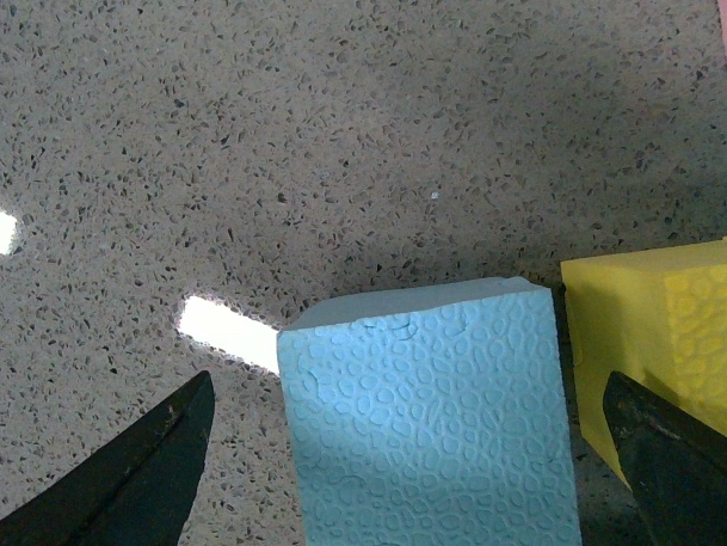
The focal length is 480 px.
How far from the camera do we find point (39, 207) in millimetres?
166

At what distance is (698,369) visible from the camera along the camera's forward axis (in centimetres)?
9.1

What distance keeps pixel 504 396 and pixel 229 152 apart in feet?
0.382

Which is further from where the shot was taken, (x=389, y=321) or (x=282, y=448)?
(x=282, y=448)

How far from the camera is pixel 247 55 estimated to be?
15.7cm

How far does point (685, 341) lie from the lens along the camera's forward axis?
0.091m

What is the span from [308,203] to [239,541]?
12.0cm

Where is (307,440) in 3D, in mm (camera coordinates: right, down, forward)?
(-12, 35, 99)

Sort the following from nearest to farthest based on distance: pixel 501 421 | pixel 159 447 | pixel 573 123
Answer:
pixel 159 447 < pixel 501 421 < pixel 573 123

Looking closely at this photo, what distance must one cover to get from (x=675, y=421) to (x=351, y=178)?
10.9cm

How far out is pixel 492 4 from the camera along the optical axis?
0.149 meters

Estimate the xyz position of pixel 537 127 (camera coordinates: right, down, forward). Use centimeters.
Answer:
(5.4, -4.6, 14.9)

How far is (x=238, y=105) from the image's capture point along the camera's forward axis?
158 mm

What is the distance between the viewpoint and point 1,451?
0.171m

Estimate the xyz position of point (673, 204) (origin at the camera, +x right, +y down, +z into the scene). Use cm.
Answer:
(9.5, -2.1, 14.5)

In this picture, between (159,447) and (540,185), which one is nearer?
(159,447)

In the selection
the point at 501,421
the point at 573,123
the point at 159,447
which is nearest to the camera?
the point at 159,447

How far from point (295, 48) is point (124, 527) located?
14.1cm

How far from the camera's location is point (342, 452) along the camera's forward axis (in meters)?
0.099

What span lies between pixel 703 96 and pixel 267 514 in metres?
0.194

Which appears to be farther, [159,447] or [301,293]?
[301,293]

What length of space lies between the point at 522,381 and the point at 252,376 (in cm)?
9.7

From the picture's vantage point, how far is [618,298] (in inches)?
4.42
